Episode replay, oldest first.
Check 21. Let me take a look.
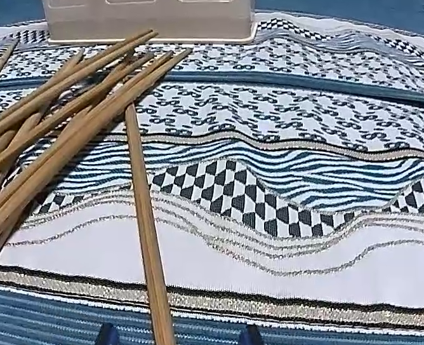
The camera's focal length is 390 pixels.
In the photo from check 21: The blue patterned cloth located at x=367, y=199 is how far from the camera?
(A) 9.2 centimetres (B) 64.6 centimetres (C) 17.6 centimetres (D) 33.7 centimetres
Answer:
C
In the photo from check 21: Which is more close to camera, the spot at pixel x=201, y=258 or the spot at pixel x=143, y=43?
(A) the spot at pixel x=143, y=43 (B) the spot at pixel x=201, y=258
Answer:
B
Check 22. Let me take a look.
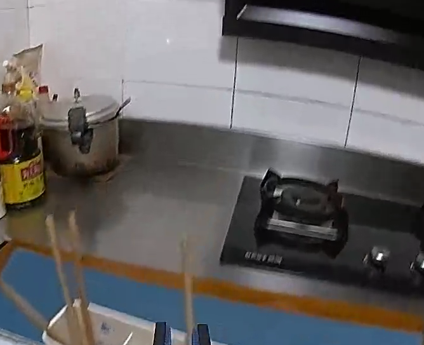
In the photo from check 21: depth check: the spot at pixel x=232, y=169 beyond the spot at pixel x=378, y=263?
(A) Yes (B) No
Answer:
A
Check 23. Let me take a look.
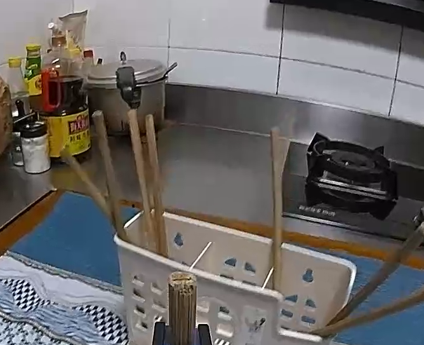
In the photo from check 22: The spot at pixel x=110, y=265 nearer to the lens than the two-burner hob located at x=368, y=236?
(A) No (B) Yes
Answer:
B
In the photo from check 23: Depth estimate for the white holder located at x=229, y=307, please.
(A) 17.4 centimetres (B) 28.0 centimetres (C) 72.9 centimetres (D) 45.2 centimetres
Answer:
B
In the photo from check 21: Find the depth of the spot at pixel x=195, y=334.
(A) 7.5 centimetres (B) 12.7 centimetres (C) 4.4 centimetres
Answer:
B
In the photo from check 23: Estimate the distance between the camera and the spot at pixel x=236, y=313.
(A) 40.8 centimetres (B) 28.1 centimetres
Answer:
B
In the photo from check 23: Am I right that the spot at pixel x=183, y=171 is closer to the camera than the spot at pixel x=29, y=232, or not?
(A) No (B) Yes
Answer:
A
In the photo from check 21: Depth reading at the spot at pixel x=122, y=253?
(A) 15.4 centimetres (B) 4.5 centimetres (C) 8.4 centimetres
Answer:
A
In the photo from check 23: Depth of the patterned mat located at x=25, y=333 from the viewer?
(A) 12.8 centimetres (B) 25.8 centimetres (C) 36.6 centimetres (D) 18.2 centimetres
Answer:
C
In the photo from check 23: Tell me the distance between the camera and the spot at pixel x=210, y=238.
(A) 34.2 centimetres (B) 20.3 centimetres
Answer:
A
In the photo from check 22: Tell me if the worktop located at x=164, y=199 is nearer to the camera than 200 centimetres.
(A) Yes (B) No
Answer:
A
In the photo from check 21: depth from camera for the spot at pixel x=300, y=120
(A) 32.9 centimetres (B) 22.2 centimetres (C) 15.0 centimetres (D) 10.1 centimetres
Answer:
B
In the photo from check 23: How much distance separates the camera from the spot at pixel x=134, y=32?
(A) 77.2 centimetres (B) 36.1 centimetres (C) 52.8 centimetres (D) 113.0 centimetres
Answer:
D
